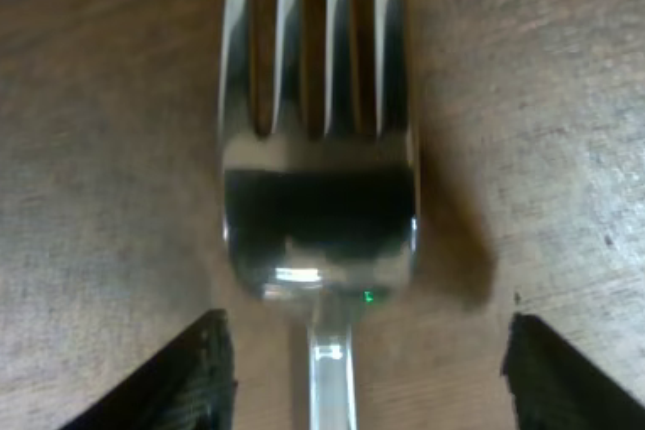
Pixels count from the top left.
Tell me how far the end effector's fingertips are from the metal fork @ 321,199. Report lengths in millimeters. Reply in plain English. Distance from the fingertips to the metal fork @ 321,199: 35 millimeters.
